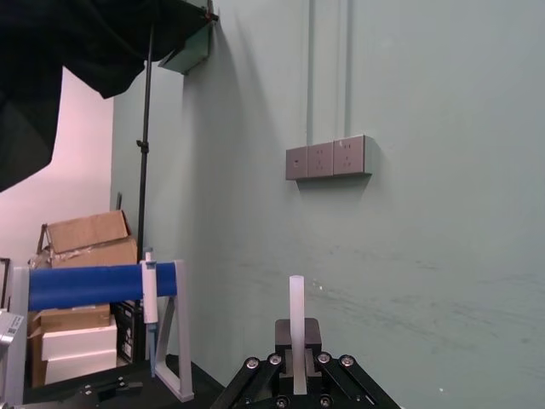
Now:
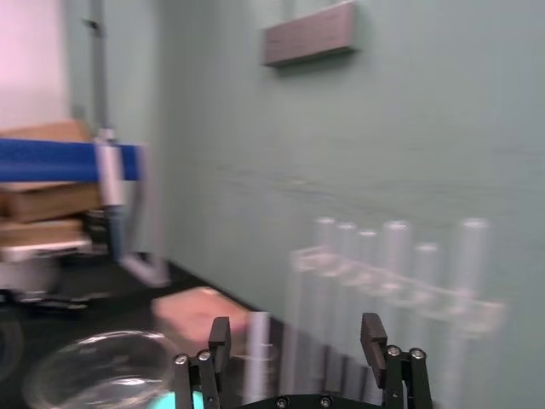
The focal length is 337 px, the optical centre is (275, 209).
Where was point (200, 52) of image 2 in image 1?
[231, 161]
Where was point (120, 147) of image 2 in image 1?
[160, 266]
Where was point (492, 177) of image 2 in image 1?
[506, 304]
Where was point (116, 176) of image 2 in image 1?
[154, 295]
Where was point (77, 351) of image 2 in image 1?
out of view
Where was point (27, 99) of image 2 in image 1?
[75, 188]
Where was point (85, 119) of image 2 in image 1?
[123, 206]
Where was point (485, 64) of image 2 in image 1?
[487, 199]
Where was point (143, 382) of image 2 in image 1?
out of view
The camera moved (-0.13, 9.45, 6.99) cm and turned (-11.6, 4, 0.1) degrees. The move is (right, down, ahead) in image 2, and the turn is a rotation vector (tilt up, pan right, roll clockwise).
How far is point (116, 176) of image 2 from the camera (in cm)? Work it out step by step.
Match in image 1: (154, 295)
Lens distortion: small
With the camera's turn undone = (154, 295) rotated by (11.6, -4, -0.1) degrees = (131, 227)
Disparity in y = 227 - 176 = 51 px
Pixels from centre = 227 - 209 = 18 px
Depth = (focal length · move down - pixels from centre · move ahead) / disparity = (337 · 9.45 - 18 · 6.99) / 51 = (3184.65 - 125.82) / 51 = 3058.83 / 51 = 60.0 cm
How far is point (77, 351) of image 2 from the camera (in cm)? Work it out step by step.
Match in image 1: out of view, so can't triangulate
Estimated depth ≈ 26.5 cm
